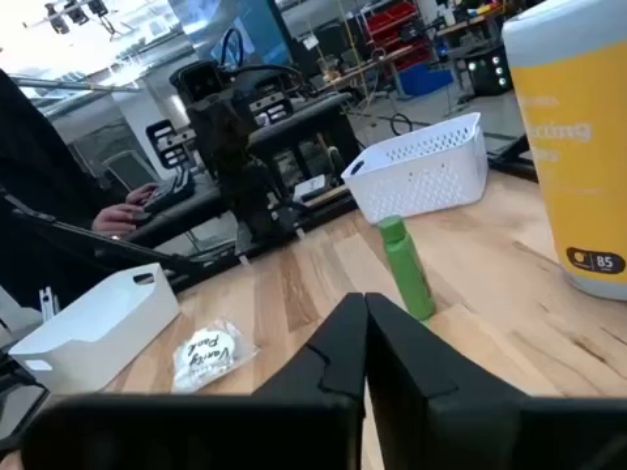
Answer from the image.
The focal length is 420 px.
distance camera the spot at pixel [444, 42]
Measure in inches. 175.5 in
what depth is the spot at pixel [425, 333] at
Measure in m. 0.080 m
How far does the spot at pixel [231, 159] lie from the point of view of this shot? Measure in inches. 26.1 in
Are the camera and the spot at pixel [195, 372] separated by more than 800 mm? No
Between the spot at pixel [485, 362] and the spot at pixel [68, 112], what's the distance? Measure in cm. 460.6 cm
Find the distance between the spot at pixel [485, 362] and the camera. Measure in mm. 312 mm
